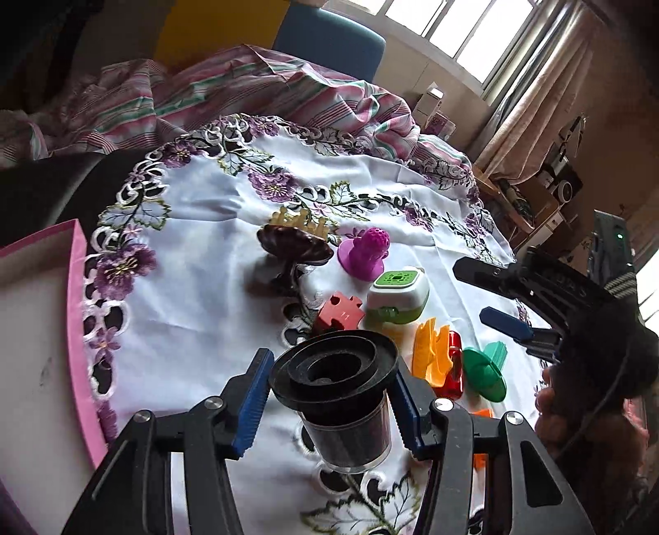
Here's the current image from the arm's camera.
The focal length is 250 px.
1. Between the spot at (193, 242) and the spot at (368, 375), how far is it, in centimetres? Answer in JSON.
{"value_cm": 18.3}
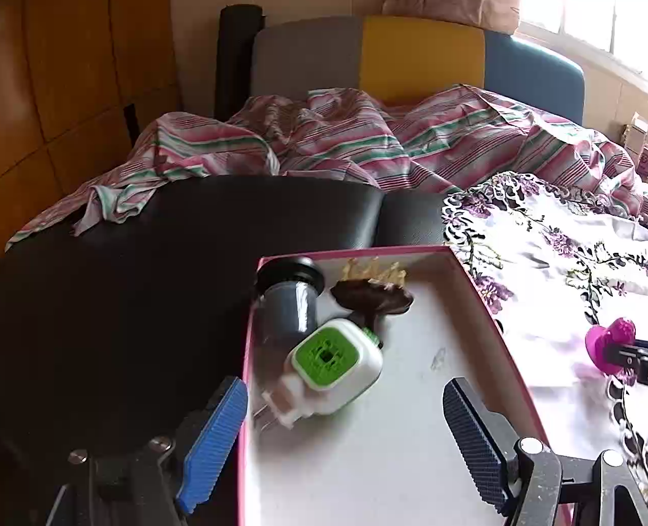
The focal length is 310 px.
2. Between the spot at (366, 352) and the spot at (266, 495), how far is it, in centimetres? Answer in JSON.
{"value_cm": 11.3}
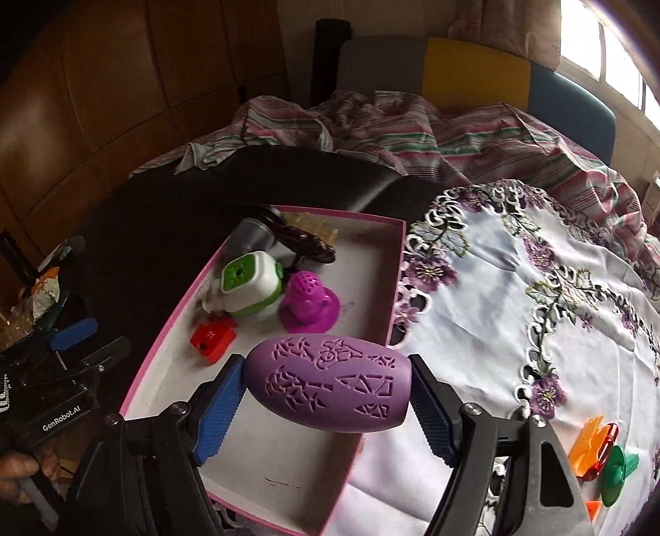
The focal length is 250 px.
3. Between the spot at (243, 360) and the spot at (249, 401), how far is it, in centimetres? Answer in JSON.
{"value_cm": 9.7}
